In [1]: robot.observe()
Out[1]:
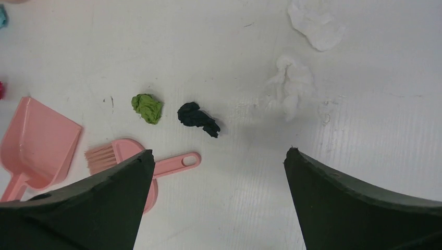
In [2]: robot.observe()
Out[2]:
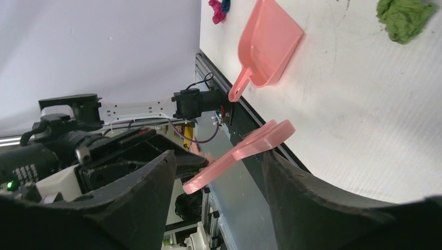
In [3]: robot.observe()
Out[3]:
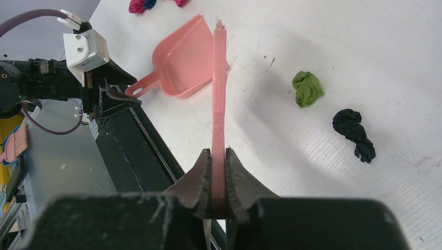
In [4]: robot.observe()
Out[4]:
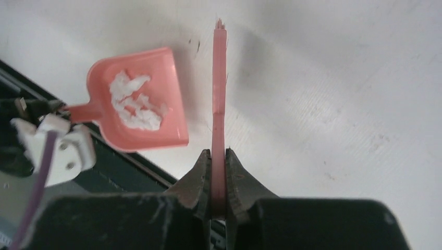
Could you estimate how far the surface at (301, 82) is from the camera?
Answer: 32.9 cm
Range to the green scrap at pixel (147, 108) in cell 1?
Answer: 30.6 cm
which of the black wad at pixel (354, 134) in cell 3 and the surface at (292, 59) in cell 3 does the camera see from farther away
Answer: the surface at (292, 59) in cell 3
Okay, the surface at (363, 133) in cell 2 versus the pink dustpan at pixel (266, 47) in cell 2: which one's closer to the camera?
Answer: the surface at (363, 133) in cell 2
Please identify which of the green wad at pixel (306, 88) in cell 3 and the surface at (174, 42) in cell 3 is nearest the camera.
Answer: the green wad at pixel (306, 88) in cell 3
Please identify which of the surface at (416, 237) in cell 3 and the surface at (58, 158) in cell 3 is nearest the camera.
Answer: the surface at (416, 237) in cell 3
